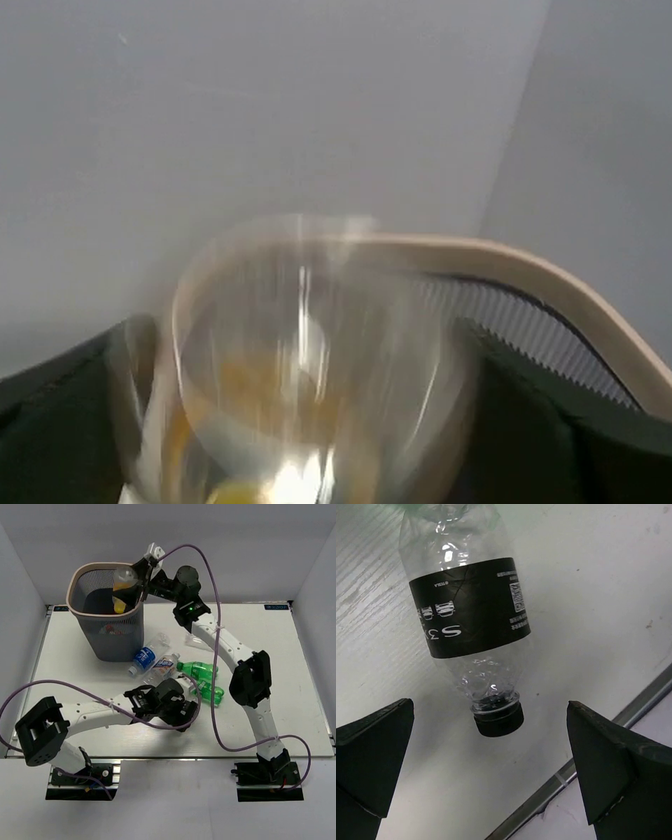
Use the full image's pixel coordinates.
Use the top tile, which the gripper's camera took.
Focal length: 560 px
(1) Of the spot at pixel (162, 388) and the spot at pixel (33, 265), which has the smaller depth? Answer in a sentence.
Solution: When the spot at pixel (162, 388) and the spot at pixel (33, 265) are compared by distance to the camera, the closer is the spot at pixel (162, 388).
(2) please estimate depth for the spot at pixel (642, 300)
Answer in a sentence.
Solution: The distance from the camera to the spot at pixel (642, 300) comes out to 47.2 cm.
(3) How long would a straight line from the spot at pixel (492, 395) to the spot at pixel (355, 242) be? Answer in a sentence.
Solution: As the crow flies, the spot at pixel (492, 395) to the spot at pixel (355, 242) is 23.2 cm.
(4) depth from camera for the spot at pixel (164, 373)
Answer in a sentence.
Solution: The spot at pixel (164, 373) has a depth from the camera of 24.5 cm.
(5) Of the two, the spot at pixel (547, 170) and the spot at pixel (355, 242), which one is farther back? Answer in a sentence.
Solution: Between the spot at pixel (547, 170) and the spot at pixel (355, 242), the greater distance from the camera belongs to the spot at pixel (547, 170).
